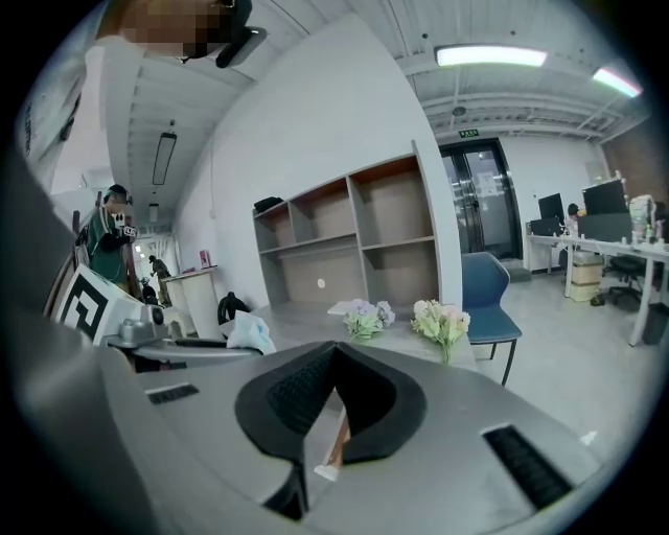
[request] Is pixel (463, 272) less than 17 in from the camera?
[reply] no
[request] Depth of pixel (322, 224) from the viewer, in inches? Digits only.
[reply] 30.9
[request] What's the depth to pixel (248, 298), in inches? Digits only.
[reply] 50.8
[request] Tell me the distance from the camera to pixel (339, 155). In inches, please. Digits only.
[reply] 26.5
